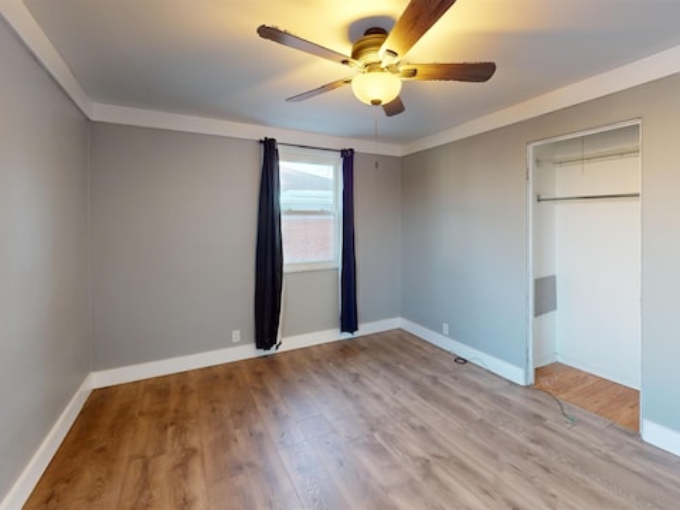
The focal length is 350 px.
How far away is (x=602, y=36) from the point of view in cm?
193

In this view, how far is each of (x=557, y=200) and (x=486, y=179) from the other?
30.9 inches

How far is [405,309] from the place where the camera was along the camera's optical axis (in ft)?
15.4

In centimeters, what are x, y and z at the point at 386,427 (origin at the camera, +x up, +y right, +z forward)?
(-123, 34, 250)

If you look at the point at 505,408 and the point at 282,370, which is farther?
the point at 282,370

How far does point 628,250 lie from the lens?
2.98 meters

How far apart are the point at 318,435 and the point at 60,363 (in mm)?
1779

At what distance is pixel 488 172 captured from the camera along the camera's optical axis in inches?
132

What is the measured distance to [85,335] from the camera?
10.2 feet

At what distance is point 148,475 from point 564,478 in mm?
2355

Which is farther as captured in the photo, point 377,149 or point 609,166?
point 377,149

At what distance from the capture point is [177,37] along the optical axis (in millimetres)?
2070

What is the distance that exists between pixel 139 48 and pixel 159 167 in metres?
1.37

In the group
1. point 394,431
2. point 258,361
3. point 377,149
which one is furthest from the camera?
point 377,149

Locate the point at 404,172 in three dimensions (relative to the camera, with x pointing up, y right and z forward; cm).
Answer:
(110, 87, 464)

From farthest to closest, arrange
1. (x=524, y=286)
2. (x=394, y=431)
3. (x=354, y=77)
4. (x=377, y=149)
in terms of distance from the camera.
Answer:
(x=377, y=149) → (x=524, y=286) → (x=394, y=431) → (x=354, y=77)

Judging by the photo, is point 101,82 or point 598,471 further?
point 101,82

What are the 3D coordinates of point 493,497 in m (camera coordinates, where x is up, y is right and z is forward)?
(-1.27, 0.81, 1.80)

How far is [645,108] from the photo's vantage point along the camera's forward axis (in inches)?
85.4

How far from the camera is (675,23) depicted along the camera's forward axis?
178cm

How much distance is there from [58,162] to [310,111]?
1.93m

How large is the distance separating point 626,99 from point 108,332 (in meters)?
4.48

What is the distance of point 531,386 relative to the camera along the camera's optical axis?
304cm
